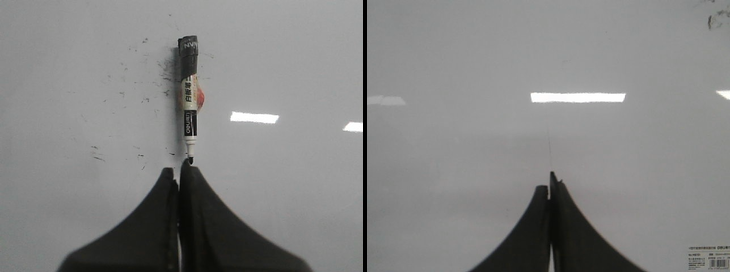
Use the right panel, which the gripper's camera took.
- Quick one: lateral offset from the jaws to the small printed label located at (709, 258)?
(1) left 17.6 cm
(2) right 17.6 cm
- (2)
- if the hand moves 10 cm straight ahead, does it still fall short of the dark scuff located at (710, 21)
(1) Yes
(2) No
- (1)
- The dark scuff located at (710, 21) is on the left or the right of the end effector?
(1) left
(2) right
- (2)
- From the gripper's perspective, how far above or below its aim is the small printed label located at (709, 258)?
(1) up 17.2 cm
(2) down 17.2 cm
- (2)
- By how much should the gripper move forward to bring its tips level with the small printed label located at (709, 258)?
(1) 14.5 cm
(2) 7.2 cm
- (1)
